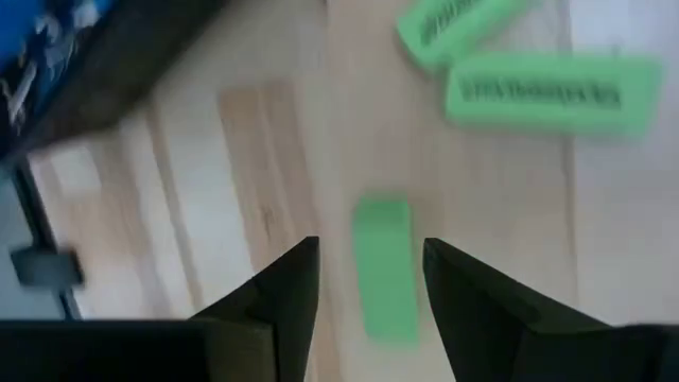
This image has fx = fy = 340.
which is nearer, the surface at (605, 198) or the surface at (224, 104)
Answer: the surface at (605, 198)
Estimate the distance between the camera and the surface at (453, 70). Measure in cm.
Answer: ~10.9cm
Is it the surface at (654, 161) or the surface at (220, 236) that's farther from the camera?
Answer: the surface at (220, 236)
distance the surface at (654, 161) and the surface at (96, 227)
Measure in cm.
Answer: ~25.1cm
